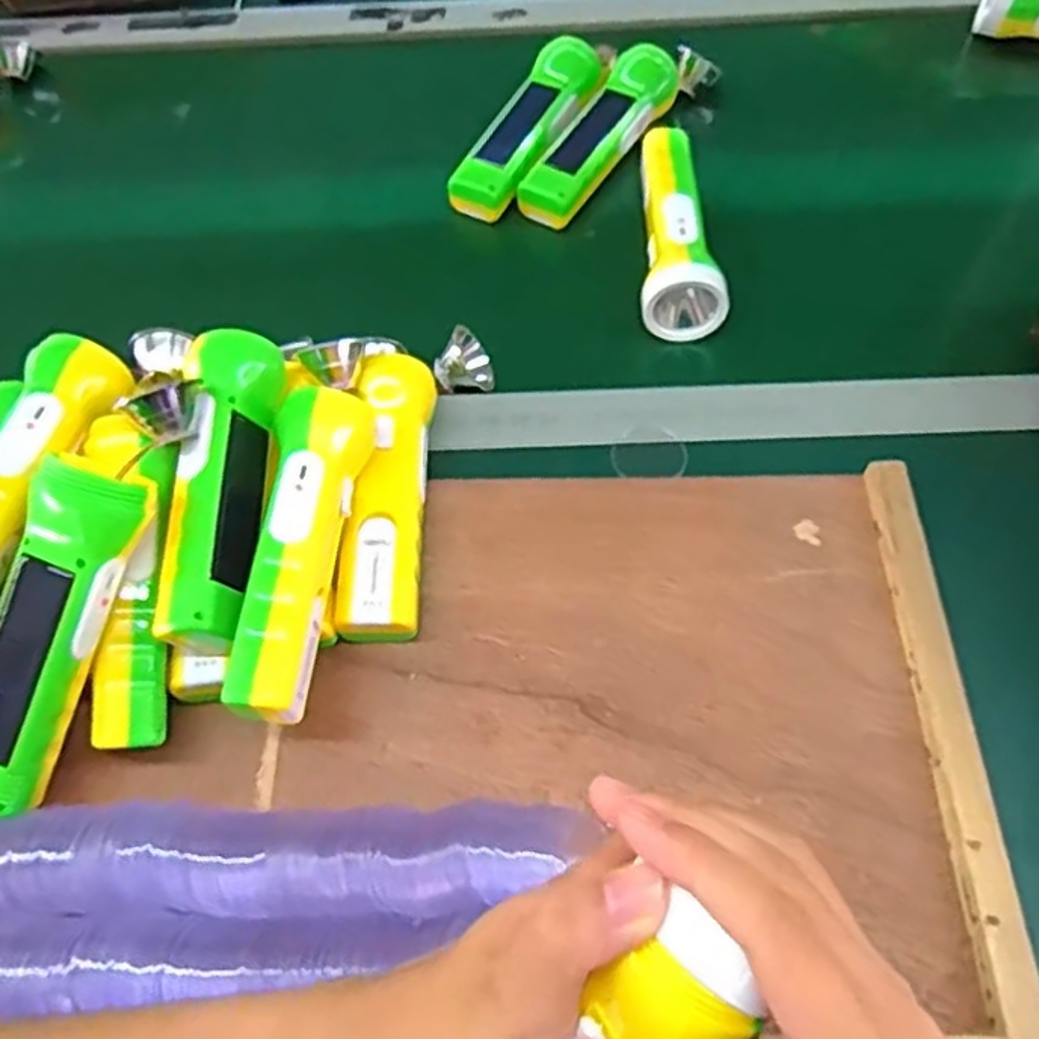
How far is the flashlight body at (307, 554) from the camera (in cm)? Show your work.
Opposite edges: (335, 388), (248, 714)
Real size ≈ 16.5 cm
Size in pixels = √((335 − 248)² + (714 − 388)²) = 337 px
Focal length ≈ 870 px
Distance = focal length × real size / size in pixels = 870 × 16.5 / 337 = 42.6 cm
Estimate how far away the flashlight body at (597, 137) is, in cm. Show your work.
Opposite edges: (667, 52), (535, 221)
Real size ≈ 16.1 cm
Size in pixels = √((667 − 535)² + (221 − 52)²) = 214 px
Distance = focal length × real size / size in pixels = 870 × 16.1 / 214 = 65.5 cm
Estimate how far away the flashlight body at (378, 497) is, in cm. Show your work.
Opposite edges: (398, 351), (372, 642)
Real size ≈ 16.1 cm
Size in pixels = √((398 − 372)² + (642 − 351)²) = 292 px
Distance = focal length × real size / size in pixels = 870 × 16.1 / 292 = 48.0 cm
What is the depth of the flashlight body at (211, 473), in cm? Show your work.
Opposite edges: (243, 329), (203, 653)
Real size ≈ 16.5 cm
Size in pixels = √((243 − 203)² + (653 − 329)²) = 326 px
Distance = focal length × real size / size in pixels = 870 × 16.5 / 326 = 44.0 cm
